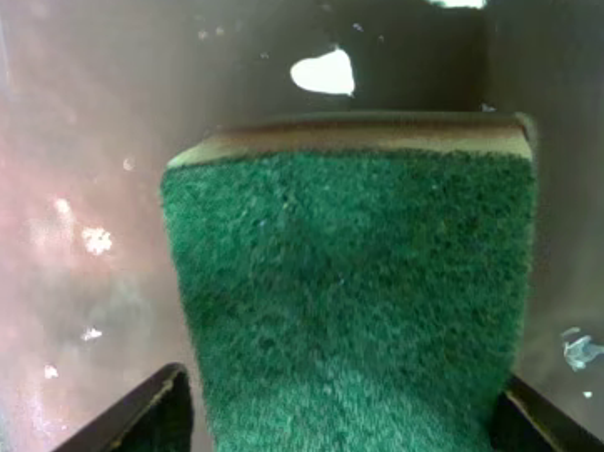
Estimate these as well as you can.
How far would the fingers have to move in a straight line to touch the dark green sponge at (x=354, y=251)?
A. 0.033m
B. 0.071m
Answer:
A
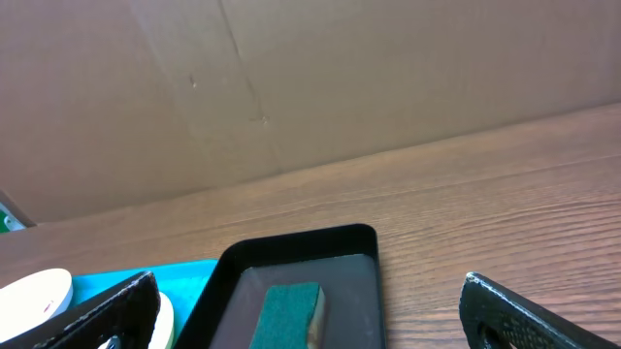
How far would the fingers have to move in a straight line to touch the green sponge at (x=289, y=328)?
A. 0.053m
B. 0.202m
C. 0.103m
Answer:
B
